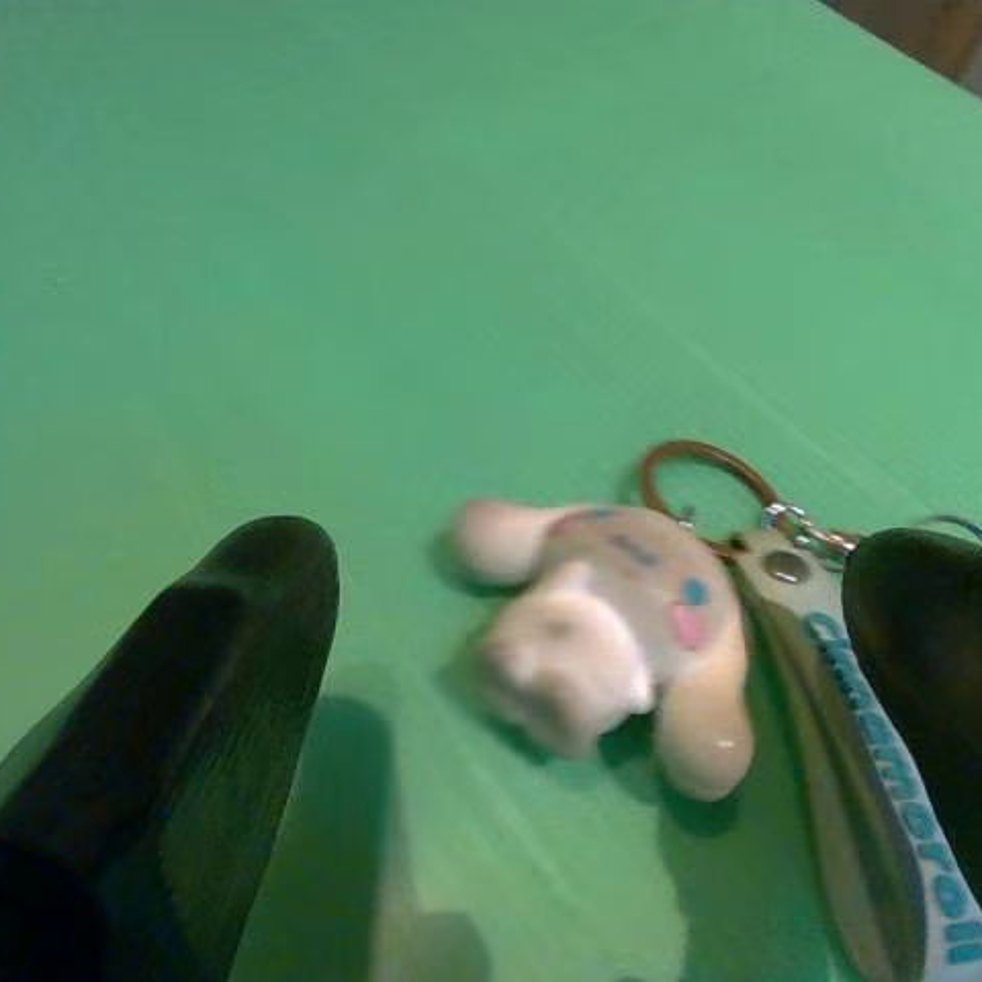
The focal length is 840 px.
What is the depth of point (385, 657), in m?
0.13
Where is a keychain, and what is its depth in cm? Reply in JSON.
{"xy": [907, 915], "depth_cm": 10.9}
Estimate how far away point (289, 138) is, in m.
0.21
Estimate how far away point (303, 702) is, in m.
0.09
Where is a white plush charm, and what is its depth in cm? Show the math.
Pixel: (625, 625)
Endpoints: (479, 650), (747, 650)
Size in pixels = 747 - 479 = 268 px
Actual size: about 4.1 cm
Distance = focal length * actual size / size in pixels = 840 * 4.1 / 268 = 12.9 cm
